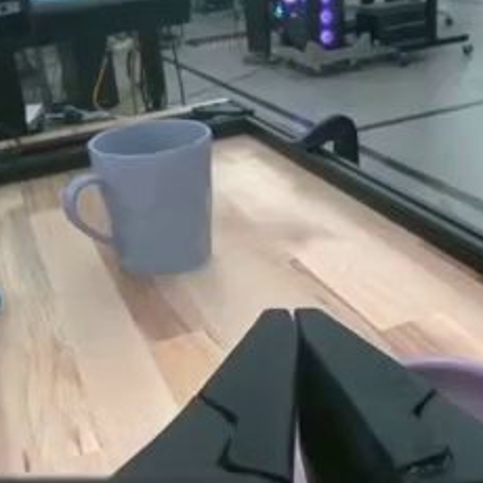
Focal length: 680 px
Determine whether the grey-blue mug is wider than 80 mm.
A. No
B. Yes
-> B
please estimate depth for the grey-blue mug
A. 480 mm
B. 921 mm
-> A
